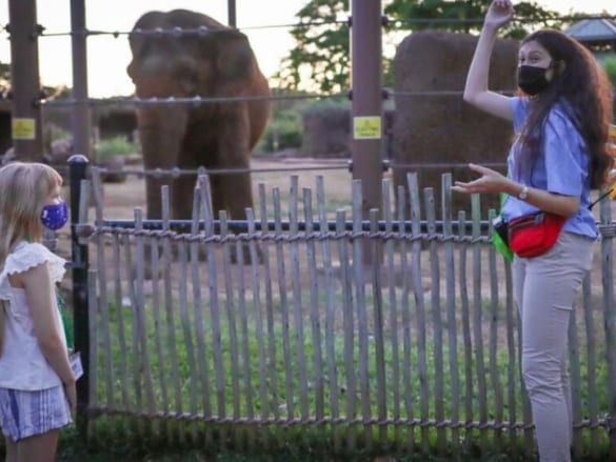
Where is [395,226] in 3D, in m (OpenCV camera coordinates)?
(0.38, -0.02, 4.77)

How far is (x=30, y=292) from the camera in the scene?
352 cm

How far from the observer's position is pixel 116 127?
31.7m

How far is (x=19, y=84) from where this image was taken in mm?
8865

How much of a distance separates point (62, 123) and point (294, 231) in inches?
743

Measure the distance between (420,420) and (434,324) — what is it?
1.39 ft

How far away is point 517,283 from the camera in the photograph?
3870mm

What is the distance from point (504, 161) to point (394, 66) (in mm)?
1518

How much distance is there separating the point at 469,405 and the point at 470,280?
11.8 ft

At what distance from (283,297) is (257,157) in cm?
2086

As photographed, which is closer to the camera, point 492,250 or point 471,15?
point 492,250

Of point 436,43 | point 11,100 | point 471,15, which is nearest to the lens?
point 11,100

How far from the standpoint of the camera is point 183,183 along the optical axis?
11.4 metres

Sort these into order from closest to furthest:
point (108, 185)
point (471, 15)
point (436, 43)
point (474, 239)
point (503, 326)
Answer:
point (474, 239) < point (503, 326) < point (436, 43) < point (471, 15) < point (108, 185)

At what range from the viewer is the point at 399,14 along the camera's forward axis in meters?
17.0

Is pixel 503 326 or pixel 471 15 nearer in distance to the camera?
pixel 503 326

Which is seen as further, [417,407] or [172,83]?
[172,83]

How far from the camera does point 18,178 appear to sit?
11.7ft

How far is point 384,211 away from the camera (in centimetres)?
456

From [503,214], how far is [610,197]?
37.4 inches

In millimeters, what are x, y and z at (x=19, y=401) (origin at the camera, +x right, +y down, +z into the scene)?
(-936, 553, 3599)

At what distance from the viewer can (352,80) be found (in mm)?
8504

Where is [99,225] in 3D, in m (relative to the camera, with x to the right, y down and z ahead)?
(-0.93, -0.02, 4.94)
